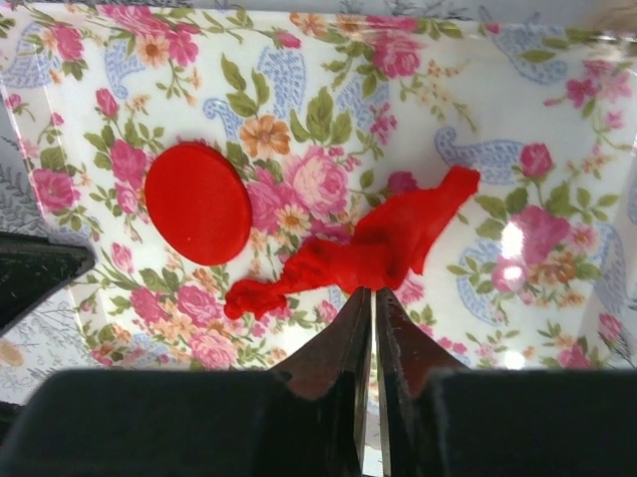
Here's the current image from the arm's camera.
Which direction, right or left, do you sweep the round red dumpling wrapper to get it closer to the gripper, as the camera sees it? -> right
If the camera pans steadily, which direction, right or left, keeps the round red dumpling wrapper in view the longest? -> left
